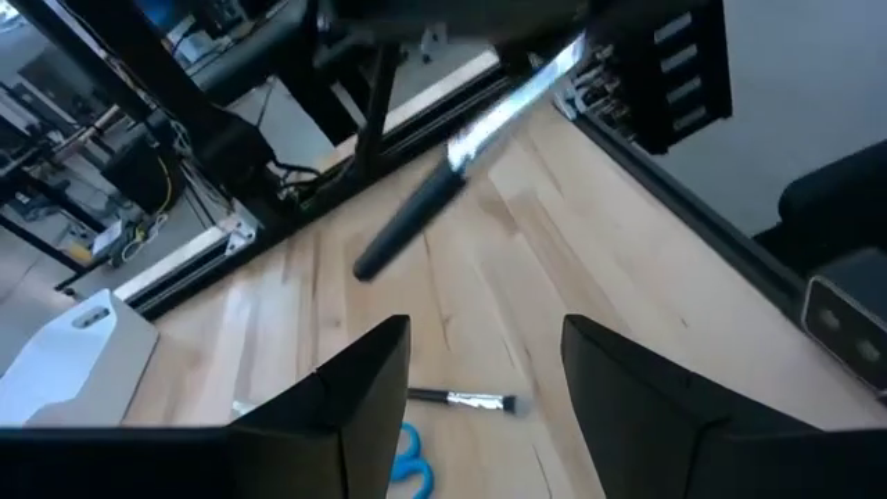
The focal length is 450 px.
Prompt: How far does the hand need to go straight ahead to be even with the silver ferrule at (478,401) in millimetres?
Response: 141 mm

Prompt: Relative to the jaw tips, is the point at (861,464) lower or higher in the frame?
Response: lower

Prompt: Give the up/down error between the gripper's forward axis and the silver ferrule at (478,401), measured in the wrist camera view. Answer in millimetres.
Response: 131 mm down

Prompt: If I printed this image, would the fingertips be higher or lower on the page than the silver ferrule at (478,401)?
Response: higher

